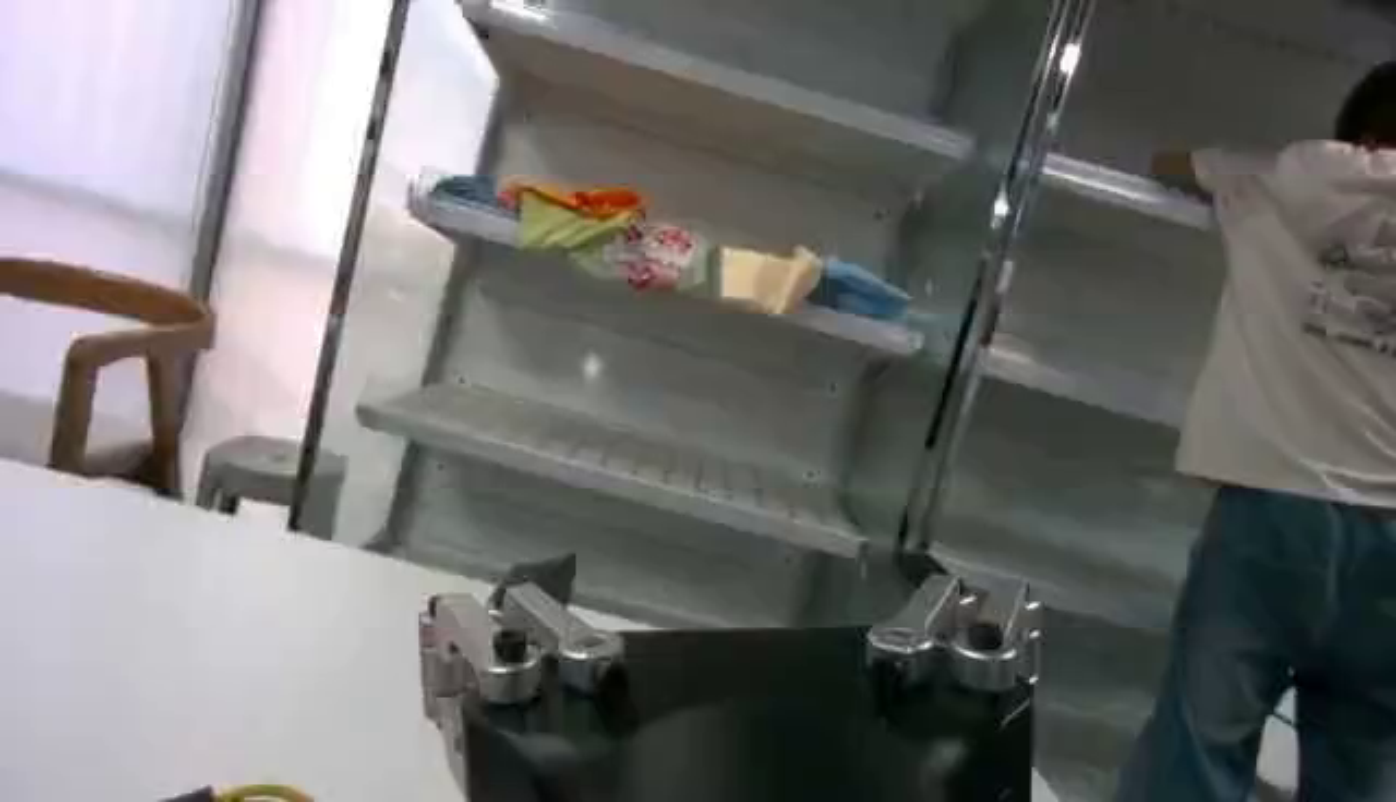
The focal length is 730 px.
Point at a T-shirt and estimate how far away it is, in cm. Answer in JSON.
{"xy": [1292, 410], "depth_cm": 111.0}
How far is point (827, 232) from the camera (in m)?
1.543
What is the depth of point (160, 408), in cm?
143.4
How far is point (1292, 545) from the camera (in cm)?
109.4
